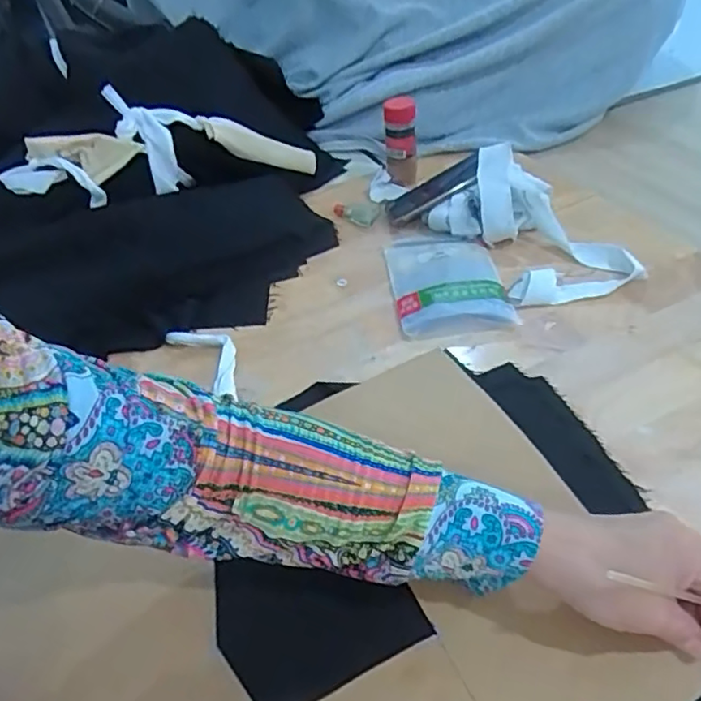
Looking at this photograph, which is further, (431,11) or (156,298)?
(431,11)

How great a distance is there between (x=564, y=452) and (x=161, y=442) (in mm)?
294

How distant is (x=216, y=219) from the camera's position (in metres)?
0.749

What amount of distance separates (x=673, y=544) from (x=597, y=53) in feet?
2.763

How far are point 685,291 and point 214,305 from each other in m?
0.487

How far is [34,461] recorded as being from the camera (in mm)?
278

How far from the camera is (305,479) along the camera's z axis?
1.137 ft

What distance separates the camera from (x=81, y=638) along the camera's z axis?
391 millimetres

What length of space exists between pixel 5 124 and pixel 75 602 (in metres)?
0.715

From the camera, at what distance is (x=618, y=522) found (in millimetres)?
338

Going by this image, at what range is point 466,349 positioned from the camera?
0.578m

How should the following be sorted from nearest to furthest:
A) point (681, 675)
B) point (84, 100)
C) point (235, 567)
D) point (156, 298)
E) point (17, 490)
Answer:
point (17, 490) → point (681, 675) → point (235, 567) → point (156, 298) → point (84, 100)

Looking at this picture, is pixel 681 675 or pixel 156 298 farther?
pixel 156 298

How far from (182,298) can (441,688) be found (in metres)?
0.478

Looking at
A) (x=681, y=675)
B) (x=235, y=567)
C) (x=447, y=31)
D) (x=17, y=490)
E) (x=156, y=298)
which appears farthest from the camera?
(x=447, y=31)

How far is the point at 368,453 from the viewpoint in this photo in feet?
1.175

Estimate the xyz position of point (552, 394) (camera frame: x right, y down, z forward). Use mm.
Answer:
(173, 38, 514)

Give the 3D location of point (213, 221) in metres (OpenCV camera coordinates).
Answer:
(-0.170, -0.161, 0.748)

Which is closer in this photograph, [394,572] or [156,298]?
[394,572]

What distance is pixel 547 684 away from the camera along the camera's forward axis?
346 mm

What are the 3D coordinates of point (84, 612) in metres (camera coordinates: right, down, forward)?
(-0.176, 0.174, 0.400)

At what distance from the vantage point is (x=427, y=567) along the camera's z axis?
34.9 cm

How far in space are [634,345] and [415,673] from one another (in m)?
0.361
